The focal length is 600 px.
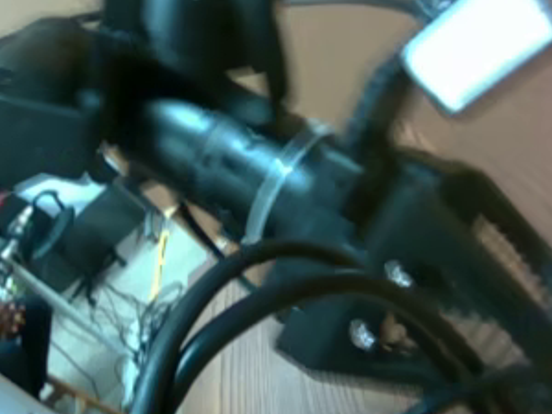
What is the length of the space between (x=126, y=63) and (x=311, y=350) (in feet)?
0.454

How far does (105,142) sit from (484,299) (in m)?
0.159

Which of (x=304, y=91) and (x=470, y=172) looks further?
(x=304, y=91)

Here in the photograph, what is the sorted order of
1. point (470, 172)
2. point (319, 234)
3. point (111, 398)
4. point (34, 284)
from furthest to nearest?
1. point (34, 284)
2. point (111, 398)
3. point (470, 172)
4. point (319, 234)

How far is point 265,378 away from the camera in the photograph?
2.200ft

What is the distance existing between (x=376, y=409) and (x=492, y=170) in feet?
0.960

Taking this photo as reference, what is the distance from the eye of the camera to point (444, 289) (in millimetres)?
190

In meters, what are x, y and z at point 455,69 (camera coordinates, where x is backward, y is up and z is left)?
(-0.208, 0.044, -0.055)

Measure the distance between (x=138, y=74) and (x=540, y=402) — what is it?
185 millimetres

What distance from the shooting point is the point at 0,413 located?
41.4 centimetres

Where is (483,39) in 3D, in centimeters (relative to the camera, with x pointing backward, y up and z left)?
(-20.5, 5.2, -6.2)

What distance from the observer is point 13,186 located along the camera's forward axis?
255mm

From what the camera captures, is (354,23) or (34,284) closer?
(354,23)

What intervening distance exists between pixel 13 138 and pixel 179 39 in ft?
0.270

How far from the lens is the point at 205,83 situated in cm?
24.0

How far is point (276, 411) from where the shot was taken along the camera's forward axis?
2.021ft

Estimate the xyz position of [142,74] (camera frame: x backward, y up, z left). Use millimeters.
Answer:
(-250, 56, 57)

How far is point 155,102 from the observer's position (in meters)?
0.252

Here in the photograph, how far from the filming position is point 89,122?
0.235m

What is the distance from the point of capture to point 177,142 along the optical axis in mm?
246

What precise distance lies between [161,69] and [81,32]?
53 mm

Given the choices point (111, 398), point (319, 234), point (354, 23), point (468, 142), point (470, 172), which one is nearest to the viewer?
point (319, 234)

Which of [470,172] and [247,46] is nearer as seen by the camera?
[247,46]
